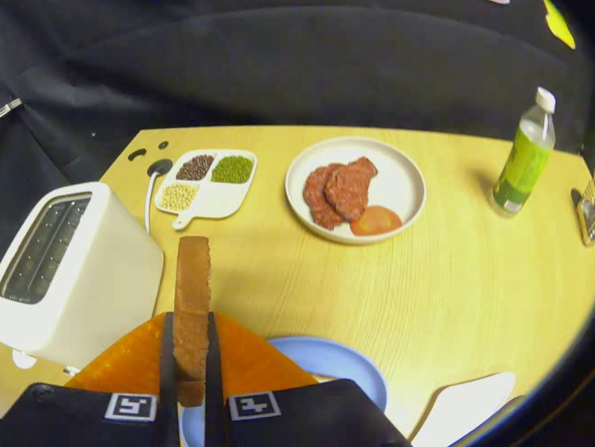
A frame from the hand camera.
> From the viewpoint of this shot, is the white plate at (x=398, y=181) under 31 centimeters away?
no
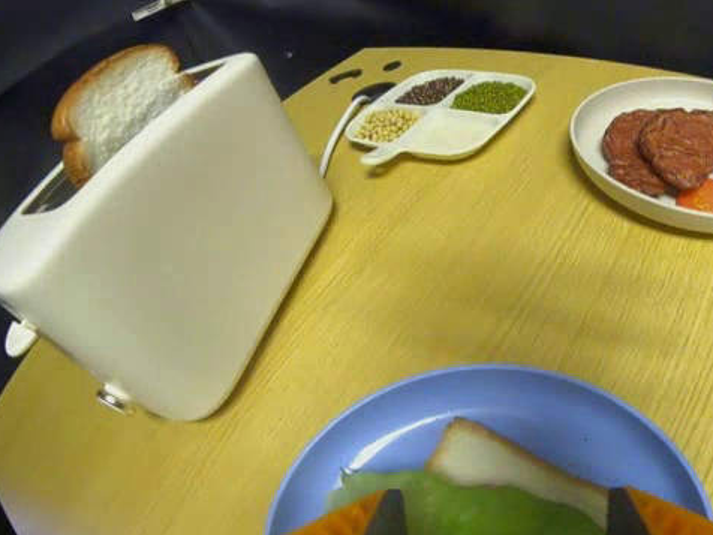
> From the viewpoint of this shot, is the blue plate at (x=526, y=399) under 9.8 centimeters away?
no
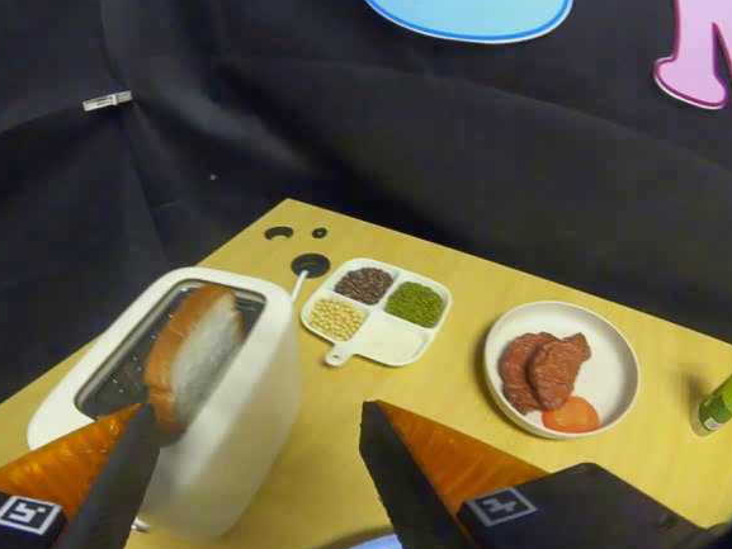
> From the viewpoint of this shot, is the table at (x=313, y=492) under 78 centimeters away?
yes
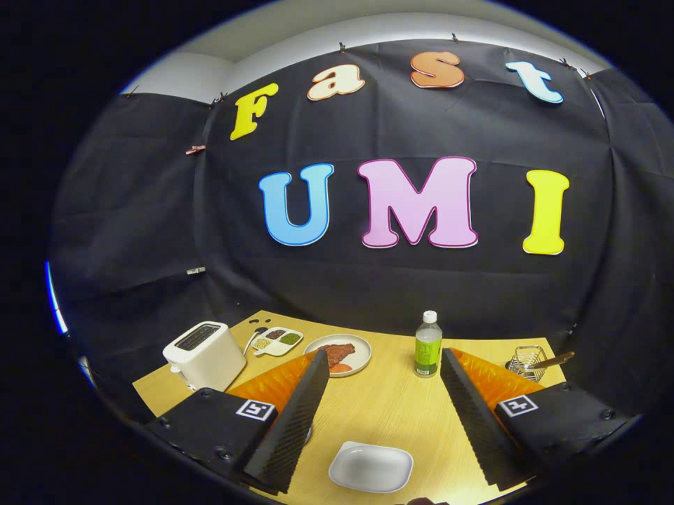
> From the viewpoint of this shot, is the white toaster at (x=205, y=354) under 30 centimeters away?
no
